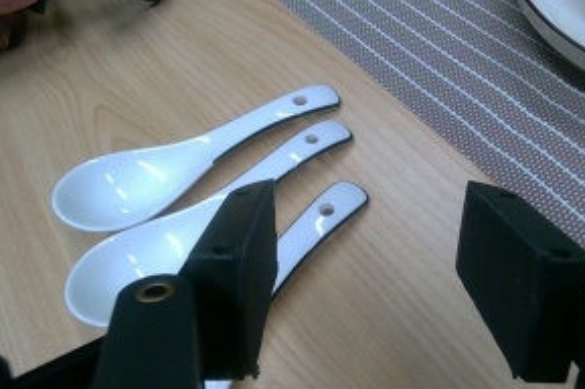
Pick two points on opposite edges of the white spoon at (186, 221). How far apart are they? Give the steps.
True size ≈ 12.8 cm
Edge pixels: (69, 309), (320, 122)
Size in pixels = √((320 - 69)² + (309 - 122)²) = 313 px
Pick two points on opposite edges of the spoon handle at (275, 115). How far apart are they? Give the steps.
True size ≈ 6.3 cm
Edge pixels: (213, 142), (332, 91)
Size in pixels = √((332 - 213)² + (142 - 91)²) = 129 px
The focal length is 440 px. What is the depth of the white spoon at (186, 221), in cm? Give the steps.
Depth = focal length × true size / size in pixels = 440 × 12.8 / 313 = 18.0 cm
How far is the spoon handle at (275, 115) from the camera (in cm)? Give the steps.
Depth = focal length × true size / size in pixels = 440 × 6.3 / 129 = 21.5 cm
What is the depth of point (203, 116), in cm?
22.9
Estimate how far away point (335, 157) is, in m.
0.206
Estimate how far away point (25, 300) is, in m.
0.191
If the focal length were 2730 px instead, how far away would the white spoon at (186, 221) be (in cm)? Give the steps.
Depth = focal length × true size / size in pixels = 2730 × 12.8 / 313 = 111.6 cm
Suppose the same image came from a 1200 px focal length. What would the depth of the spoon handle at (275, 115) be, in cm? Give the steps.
Depth = focal length × true size / size in pixels = 1200 × 6.3 / 129 = 58.6 cm
